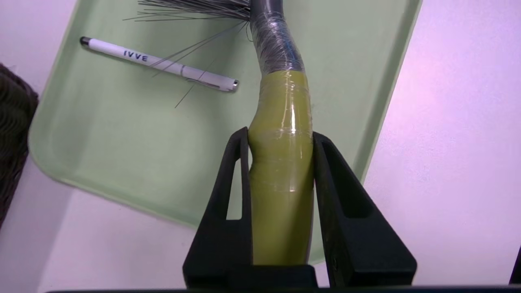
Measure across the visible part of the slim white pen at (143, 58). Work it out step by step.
Real size ≈ 13.9 cm
Opposite edges: (79, 39), (236, 87)
Size in the image = √((236 - 79)² + (87 - 39)²) = 164 px
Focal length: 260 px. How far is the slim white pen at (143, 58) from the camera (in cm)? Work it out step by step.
Depth = focal length · real size / size in the image = 260 · 13.9 / 164 = 22.0 cm
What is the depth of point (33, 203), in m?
0.220
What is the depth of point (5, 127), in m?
0.191
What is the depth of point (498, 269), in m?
0.207
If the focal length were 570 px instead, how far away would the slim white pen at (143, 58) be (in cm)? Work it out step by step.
Depth = focal length · real size / size in the image = 570 · 13.9 / 164 = 48.3 cm
